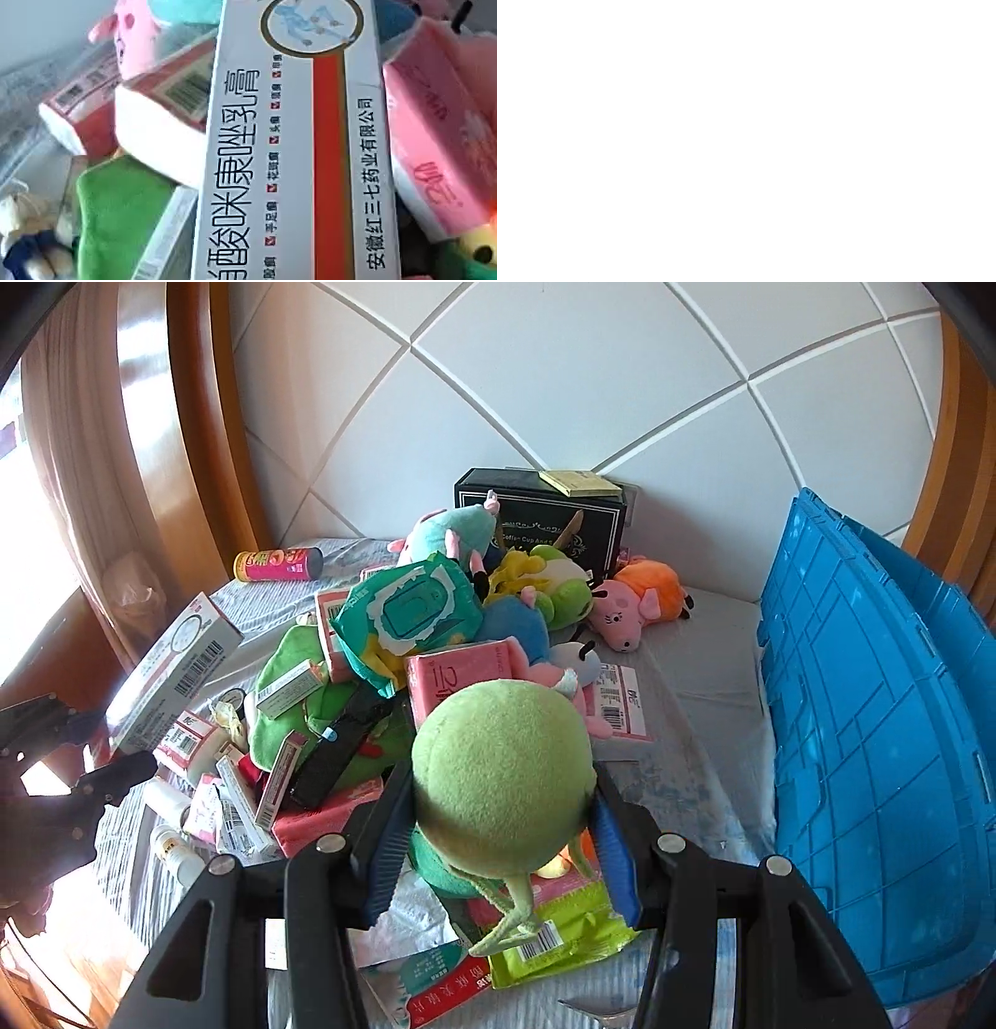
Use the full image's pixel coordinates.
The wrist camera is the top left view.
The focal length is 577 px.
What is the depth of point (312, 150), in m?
0.116
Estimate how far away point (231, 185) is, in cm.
11.3
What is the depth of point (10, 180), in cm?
52.2
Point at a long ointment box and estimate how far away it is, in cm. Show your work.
Pixel: (302, 223)
Edges: (195, 243), (397, 243)
Apparent size = 397 - 195 = 202 px
Actual size ≈ 3.8 cm
Depth = focal length · actual size / apparent size = 577 · 3.8 / 202 = 10.9 cm
